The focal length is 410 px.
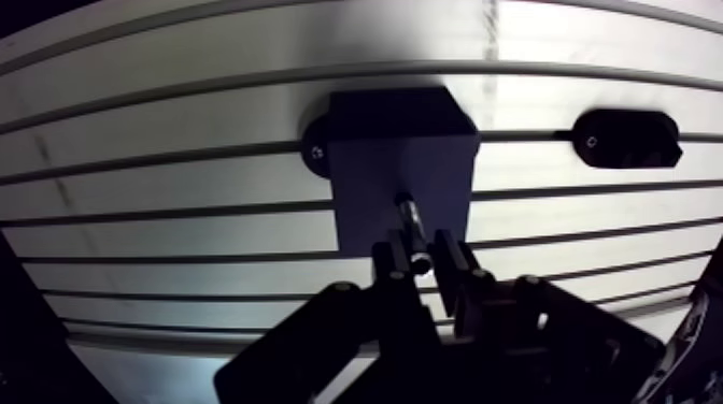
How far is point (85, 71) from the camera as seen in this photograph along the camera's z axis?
0.237m

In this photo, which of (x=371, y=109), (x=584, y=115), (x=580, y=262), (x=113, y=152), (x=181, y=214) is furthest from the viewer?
(x=580, y=262)

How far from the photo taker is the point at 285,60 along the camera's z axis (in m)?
0.239

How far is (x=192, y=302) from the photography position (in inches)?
14.69

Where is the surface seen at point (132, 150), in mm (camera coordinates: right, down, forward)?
(-158, -41, 276)

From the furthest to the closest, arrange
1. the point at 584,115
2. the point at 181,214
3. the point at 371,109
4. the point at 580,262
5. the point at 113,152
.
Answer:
the point at 580,262 → the point at 181,214 → the point at 113,152 → the point at 584,115 → the point at 371,109

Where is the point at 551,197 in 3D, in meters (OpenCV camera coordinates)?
(0.163, -0.007, 0.300)

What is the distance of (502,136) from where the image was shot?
0.274 m

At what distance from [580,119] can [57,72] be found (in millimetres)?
380

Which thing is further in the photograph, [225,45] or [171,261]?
[171,261]

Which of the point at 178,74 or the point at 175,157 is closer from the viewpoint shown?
the point at 178,74

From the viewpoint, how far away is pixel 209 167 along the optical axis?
0.934 ft

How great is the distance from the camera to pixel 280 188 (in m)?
0.296

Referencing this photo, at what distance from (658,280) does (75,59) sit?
0.590 meters

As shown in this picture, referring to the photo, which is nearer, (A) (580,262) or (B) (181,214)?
(B) (181,214)

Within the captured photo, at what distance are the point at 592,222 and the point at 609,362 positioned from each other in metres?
0.262

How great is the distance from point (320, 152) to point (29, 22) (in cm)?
23.9

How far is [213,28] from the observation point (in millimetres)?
226

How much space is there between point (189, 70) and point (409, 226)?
17.0cm

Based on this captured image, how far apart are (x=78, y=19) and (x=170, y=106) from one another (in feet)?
0.312

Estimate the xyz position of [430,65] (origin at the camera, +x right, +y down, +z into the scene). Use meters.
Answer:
(0.053, -0.089, 0.246)

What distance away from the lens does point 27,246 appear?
33.7 cm

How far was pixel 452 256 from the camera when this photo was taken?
0.151 meters
